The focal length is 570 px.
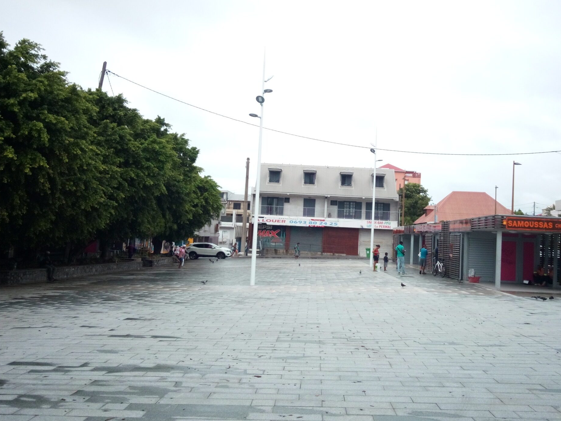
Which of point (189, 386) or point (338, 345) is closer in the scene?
point (189, 386)

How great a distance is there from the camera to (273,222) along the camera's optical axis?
203ft

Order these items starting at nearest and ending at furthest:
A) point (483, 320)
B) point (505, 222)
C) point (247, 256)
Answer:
point (483, 320) → point (505, 222) → point (247, 256)

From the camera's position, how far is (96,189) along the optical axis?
2257 cm

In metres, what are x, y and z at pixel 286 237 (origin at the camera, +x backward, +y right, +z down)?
(-62.43, 0.64, 2.93)

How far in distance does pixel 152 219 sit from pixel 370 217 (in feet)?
115

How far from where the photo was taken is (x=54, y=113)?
1903cm

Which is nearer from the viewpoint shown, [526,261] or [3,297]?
[3,297]

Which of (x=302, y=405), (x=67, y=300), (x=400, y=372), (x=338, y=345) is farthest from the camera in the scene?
(x=67, y=300)

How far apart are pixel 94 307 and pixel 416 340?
911 cm

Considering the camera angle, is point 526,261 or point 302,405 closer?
point 302,405

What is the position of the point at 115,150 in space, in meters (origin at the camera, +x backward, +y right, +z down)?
(-26.89, -7.69, -2.80)

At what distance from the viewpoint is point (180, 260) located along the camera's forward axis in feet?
128

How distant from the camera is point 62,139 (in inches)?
721

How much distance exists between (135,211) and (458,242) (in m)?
17.3

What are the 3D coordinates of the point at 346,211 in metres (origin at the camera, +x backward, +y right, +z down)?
(-62.89, 7.38, 0.06)

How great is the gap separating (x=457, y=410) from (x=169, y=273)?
2736 cm

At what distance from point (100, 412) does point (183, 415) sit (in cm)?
87

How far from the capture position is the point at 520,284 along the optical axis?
2697 centimetres

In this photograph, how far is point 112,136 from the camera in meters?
25.8

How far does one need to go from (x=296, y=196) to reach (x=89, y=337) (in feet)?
174

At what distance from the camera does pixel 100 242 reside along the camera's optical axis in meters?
35.0

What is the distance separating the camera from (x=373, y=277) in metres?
30.5
